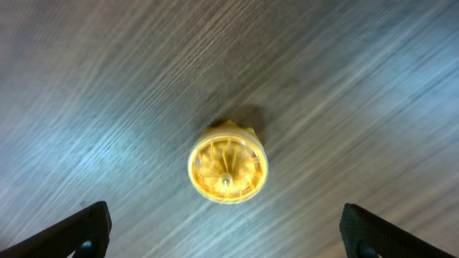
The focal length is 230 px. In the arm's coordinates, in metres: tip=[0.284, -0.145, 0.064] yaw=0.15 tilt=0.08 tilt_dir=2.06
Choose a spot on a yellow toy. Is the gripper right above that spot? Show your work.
Yellow toy: pixel (226, 160)
Where the gripper would land: (229, 155)
Gap right in the image ≈ -0.003 m
Gap up in the image ≈ -0.004 m
Image right, in the arm's axes = (cos(yaw), sin(yaw)) = (cos(0.15), sin(0.15)) = (0.989, 0.149)
Image up, in the arm's axes = (-sin(yaw), cos(yaw)) = (-0.149, 0.989)
Move = gap right × image right + gap up × image up = -0.003 × (0.989, 0.149) + (-0.004) × (-0.149, 0.989) = (-0.002, -0.004) m
Target = tip + move = (0.284, -0.145) + (-0.002, -0.004) = (0.282, -0.149) m
Distance to move = √((-0.002)² + (-0.004)²) = 0.004 m
Lined up (within 0.02 m)? 0.004 < 0.02, so yes
